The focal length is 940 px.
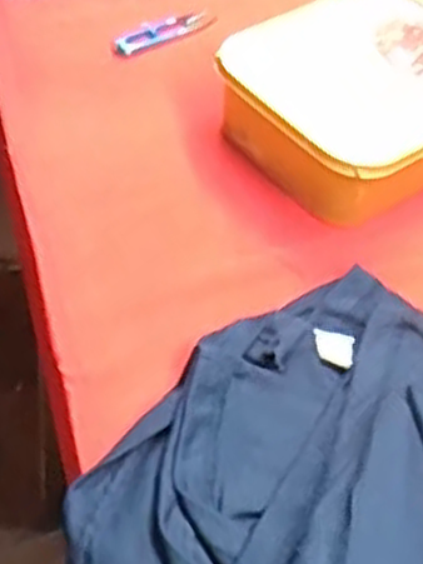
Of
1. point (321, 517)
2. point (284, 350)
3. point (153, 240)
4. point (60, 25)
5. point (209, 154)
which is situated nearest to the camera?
point (321, 517)

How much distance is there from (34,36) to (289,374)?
382mm

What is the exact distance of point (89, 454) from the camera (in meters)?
0.52

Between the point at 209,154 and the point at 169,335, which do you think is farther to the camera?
the point at 209,154

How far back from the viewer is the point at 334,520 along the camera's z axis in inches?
18.43

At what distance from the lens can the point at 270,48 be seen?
2.274ft

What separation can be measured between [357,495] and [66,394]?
6.96 inches

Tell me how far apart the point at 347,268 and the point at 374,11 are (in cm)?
22.1

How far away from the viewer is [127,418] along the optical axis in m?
0.54

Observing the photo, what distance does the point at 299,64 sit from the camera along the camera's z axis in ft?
2.24

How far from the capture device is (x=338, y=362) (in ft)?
1.89

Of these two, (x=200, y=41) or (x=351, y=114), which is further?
(x=200, y=41)

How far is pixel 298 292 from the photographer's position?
0.62 metres

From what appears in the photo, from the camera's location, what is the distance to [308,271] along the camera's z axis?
0.63 m

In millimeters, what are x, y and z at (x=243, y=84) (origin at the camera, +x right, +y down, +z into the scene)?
(23, -141, 667)

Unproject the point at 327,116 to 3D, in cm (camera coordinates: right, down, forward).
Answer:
(8.1, -11.6, 66.2)

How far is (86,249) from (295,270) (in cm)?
14.0

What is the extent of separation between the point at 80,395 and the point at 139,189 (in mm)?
170

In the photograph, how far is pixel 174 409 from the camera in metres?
0.54

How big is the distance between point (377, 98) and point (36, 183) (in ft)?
0.82

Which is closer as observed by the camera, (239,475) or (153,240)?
(239,475)

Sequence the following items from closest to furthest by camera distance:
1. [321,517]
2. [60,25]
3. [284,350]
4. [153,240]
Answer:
[321,517] < [284,350] < [153,240] < [60,25]

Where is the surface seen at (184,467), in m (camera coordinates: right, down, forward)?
(-0.015, 0.099, 0.517)
